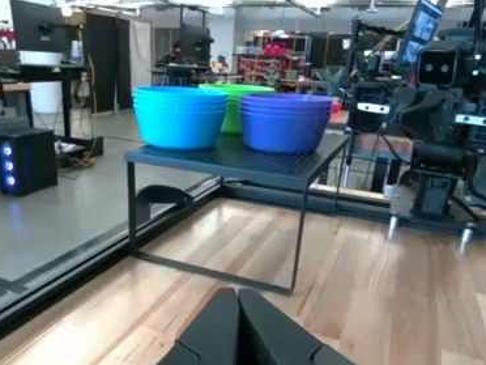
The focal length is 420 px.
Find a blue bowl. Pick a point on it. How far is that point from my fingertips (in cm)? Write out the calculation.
Where the fingertips would meet: at (243, 312), depth ~ 11.0 cm
Blue bowl: at (173, 130), depth ~ 51.2 cm
Forward = object depth - fingertip depth = 51.2 - 11.0 = 40.2 cm
Right of the fingertips ~ -4.8 cm
Down from the fingertips ~ -14.9 cm
Total distance = sqrt(forward**2 + right**2 + down**2) = sqrt(40.2**2 + (-4.8)**2 + (-14.9)**2) = 43.1 cm
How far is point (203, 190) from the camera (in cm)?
77.1
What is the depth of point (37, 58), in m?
4.006
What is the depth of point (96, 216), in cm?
307.1
